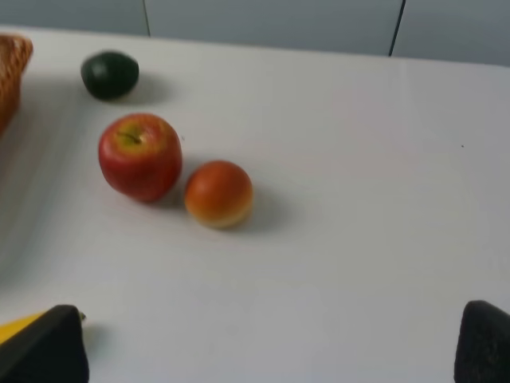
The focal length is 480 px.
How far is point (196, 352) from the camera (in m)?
0.392
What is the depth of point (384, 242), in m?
0.462
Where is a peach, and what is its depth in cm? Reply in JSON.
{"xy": [219, 194], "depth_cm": 43.2}
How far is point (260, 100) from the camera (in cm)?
57.8
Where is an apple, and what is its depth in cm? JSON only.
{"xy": [141, 155], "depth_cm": 43.9}
